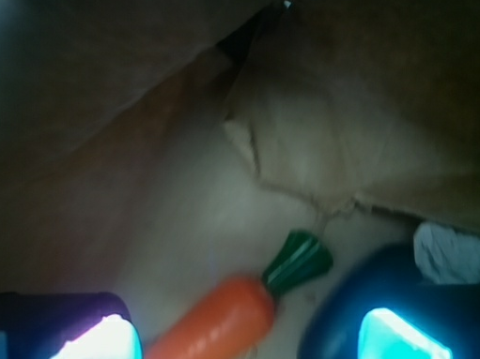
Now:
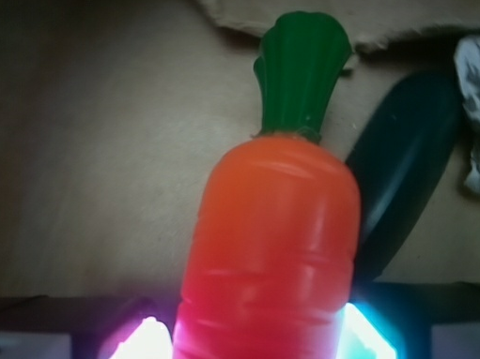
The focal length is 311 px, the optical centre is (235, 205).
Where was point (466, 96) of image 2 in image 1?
[418, 263]
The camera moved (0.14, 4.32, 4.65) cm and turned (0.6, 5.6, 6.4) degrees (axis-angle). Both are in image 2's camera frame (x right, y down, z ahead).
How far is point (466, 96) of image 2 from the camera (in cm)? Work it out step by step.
Match in image 1: (418, 263)
Lens distortion: too large to triangulate
Estimated depth ≈ 7.3 cm
